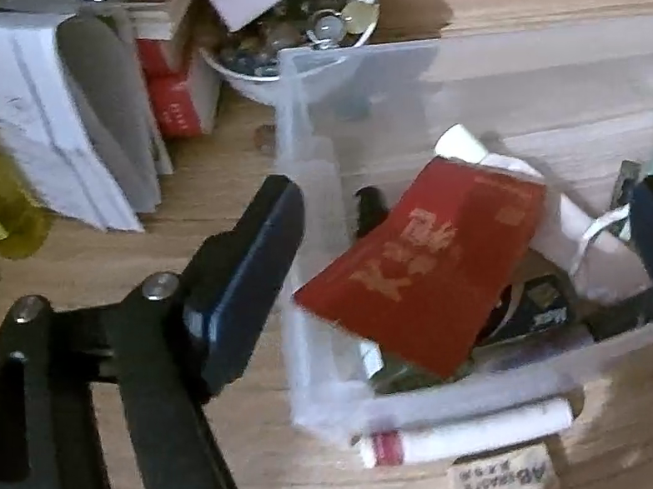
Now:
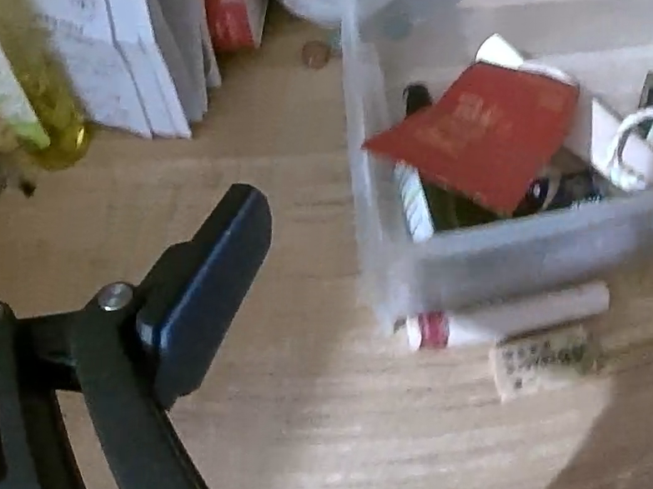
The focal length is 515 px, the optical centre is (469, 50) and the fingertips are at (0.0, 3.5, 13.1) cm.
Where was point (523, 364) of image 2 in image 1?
[481, 484]
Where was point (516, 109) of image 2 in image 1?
[471, 225]
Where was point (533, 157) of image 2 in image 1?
[490, 279]
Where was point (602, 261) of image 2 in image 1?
[565, 380]
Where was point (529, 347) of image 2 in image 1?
[487, 467]
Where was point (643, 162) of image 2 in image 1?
[613, 269]
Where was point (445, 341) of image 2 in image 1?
[401, 459]
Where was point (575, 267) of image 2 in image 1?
[536, 387]
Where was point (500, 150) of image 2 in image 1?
[453, 274]
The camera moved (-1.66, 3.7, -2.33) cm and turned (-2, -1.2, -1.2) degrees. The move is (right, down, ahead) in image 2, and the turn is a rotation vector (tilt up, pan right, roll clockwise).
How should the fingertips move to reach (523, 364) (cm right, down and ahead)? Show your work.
In image 1: (481, 484)
Lens distortion: too large to triangulate
Estimated depth ≈ 17.1 cm
Right of the camera ≈ 2.1 cm
Down from the camera ≈ 12.1 cm
From the fingertips = (right, down, depth) − fingertips = (2.1, 12.1, 17.1) − (0.0, 3.5, 13.1) = (2.1, 8.6, 4.0) cm
Between the fingers? no
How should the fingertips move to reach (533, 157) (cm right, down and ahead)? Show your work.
In image 1: (490, 279)
Lens distortion: too large to triangulate
Estimated depth ≈ 18.3 cm
Right of the camera = (x − centre x) × depth / focal length = (533 − 469) × 18.3 / 515 = 2.3 cm
Down from the camera = (y − centre y) × depth / focal length = (157 − 50) × 18.3 / 515 = 3.8 cm
From the fingertips = (right, down, depth) − fingertips = (2.3, 3.8, 18.3) − (0.0, 3.5, 13.1) = (2.3, 0.3, 5.2) cm
Between the fingers? no
